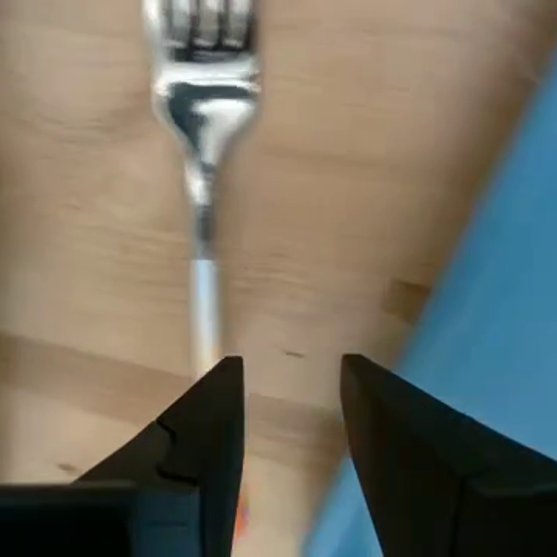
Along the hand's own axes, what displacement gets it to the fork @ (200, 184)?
Left 0.021 meters, up 0.034 meters, forward 0.042 meters
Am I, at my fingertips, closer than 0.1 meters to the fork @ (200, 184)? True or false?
True
